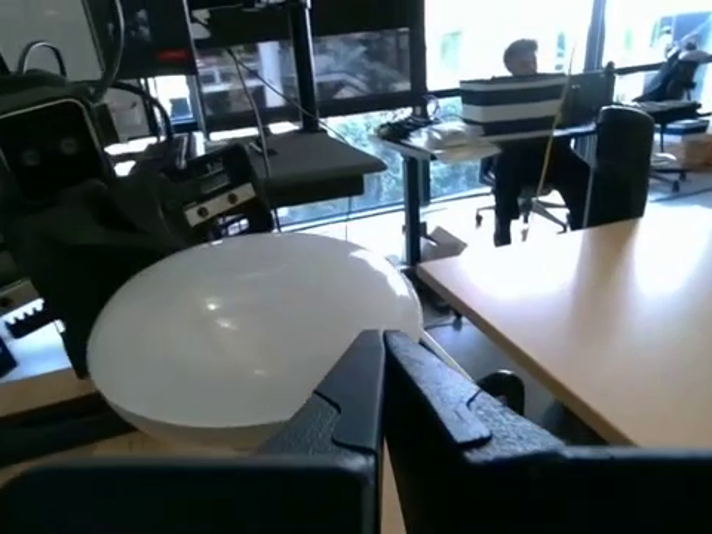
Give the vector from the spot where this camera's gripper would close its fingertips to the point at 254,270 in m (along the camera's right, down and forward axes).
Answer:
(-0.037, -0.018, 0.036)

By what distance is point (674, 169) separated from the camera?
11.282 ft

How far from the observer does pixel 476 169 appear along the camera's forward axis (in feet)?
10.833

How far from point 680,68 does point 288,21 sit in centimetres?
320.0

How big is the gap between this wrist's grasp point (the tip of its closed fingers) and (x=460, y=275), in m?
0.805

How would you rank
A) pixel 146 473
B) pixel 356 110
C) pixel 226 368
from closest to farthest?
pixel 146 473 → pixel 226 368 → pixel 356 110

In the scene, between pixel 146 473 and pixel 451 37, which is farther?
pixel 451 37

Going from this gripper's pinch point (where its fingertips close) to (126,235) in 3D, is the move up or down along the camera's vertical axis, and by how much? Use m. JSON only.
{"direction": "up", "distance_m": 0.032}

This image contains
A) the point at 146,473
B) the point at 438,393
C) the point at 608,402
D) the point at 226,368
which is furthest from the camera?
the point at 608,402

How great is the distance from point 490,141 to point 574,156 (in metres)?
0.490

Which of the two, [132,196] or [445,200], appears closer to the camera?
[132,196]

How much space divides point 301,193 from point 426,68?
2.771 m

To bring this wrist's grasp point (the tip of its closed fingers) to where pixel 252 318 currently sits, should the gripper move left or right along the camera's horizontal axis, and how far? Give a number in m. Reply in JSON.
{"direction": "left", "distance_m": 0.035}

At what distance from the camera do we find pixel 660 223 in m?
1.043

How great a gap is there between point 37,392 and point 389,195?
2721mm

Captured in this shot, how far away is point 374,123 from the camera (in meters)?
3.297

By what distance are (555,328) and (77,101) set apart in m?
0.664

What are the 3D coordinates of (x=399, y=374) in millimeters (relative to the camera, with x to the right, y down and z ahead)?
(8, 19, 84)

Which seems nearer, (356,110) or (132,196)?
(132,196)

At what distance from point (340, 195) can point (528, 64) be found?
2357mm

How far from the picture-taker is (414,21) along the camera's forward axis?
10.326 feet

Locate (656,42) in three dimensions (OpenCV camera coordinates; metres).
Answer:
(2.186, -1.640, 3.582)

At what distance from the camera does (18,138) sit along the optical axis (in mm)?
208

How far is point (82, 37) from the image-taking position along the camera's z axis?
7.023 ft

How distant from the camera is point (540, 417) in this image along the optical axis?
57.6cm

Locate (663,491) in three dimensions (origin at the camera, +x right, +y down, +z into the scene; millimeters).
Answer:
(23, 16, 36)

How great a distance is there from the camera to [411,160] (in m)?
2.281
